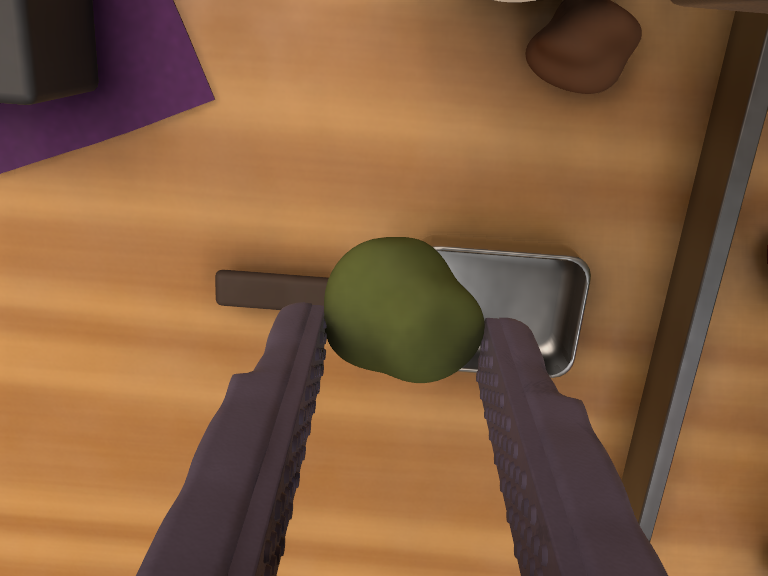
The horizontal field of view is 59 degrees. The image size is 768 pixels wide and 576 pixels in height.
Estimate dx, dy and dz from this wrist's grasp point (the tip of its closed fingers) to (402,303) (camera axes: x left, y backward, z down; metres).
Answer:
(0.001, 0.018, -0.010)

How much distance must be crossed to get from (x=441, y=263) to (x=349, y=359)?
0.032m

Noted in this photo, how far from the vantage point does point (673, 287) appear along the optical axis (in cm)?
29.0

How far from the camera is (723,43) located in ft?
0.852

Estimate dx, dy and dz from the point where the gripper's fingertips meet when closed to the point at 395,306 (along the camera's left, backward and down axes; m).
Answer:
(0.002, 0.018, -0.009)

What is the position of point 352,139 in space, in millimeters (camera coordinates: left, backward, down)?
(13, -276, -60)

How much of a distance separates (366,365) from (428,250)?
0.102 feet

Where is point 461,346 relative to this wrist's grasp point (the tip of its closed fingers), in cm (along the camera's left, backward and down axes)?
(-1.3, 1.1, 0.0)

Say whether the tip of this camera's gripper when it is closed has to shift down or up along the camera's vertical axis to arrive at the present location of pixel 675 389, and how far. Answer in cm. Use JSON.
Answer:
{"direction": "down", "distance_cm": 2.9}

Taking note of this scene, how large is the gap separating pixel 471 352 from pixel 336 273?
3.7 cm

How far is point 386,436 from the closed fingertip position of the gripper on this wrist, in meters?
0.170

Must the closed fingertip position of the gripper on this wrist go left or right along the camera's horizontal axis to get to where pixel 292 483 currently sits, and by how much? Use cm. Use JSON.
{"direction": "left", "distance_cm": 2.0}

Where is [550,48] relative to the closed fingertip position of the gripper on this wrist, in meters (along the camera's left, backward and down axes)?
(-0.055, -0.074, -0.098)

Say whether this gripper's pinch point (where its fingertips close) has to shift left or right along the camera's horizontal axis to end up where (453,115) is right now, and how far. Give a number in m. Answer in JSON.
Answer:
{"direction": "right", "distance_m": 0.023}

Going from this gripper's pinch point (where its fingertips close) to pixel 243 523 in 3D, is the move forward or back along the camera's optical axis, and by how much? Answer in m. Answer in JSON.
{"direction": "back", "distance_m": 0.076}

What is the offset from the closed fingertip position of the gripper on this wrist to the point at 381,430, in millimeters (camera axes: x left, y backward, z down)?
(6, -158, 55)

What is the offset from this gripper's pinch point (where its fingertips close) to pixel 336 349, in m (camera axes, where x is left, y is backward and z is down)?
(0.016, 0.005, 0.001)

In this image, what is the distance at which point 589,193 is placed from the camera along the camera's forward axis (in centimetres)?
28.2

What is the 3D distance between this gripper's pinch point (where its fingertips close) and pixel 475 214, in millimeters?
131

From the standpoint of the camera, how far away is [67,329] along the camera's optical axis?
310 mm
